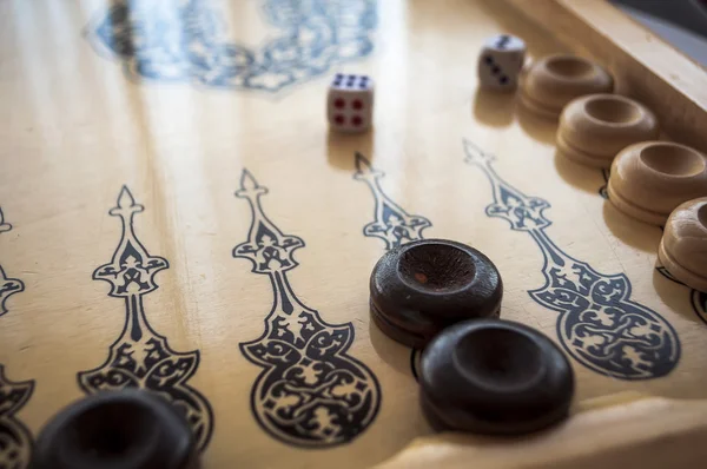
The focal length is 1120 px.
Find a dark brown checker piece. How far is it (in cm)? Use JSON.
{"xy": [494, 380], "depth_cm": 22.0}
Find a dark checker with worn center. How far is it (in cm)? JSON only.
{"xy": [431, 289], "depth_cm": 24.6}
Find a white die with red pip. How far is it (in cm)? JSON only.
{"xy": [350, 103], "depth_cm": 31.8}
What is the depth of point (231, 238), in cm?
27.5
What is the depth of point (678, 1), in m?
0.38
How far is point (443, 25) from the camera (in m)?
0.41
